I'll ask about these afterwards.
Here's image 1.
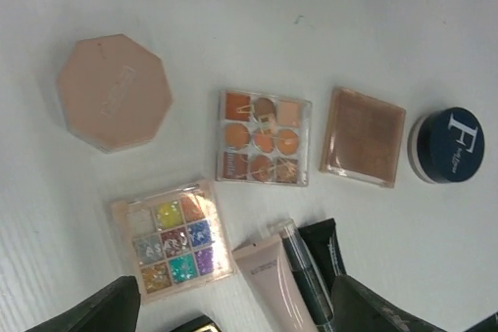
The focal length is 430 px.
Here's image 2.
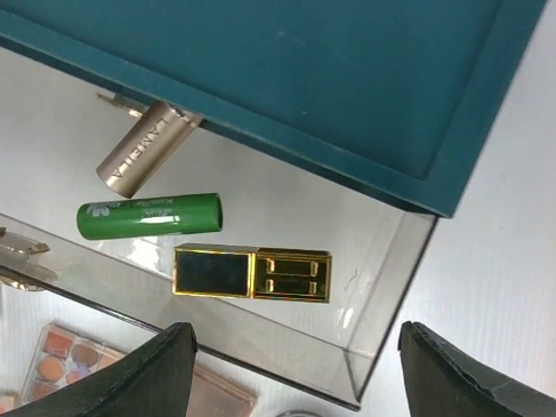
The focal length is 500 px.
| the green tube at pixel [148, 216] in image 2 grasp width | 1.8 centimeters |
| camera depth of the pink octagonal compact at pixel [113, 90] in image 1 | 24.7 centimeters |
